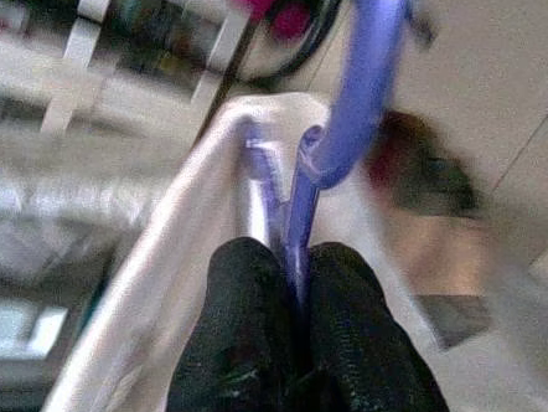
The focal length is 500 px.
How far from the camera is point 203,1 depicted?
1162mm

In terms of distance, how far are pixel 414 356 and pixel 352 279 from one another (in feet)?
0.05

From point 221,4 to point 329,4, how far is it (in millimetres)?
268

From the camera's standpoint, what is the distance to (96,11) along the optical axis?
1.07 meters

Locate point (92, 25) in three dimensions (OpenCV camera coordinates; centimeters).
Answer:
(-39.3, -38.8, 107.1)

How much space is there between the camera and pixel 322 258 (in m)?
0.08

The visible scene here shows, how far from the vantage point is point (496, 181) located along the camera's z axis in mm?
785

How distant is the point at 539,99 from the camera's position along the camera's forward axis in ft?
2.48

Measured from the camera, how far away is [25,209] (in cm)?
51.8

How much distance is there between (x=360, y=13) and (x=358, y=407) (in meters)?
0.05

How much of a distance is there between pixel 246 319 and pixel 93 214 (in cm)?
52.8

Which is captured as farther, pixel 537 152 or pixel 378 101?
pixel 537 152

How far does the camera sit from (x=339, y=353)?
65mm

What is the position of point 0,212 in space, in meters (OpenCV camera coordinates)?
(-0.286, 0.007, 0.509)

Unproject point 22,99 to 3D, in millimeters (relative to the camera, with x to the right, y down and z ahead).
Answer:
(-588, -247, 1148)

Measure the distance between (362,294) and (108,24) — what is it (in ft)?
3.80

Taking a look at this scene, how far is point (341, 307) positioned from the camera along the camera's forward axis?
2.81 inches

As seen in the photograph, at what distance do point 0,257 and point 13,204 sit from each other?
0.301 feet

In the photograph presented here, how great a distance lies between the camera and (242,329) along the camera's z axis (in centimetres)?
6.6
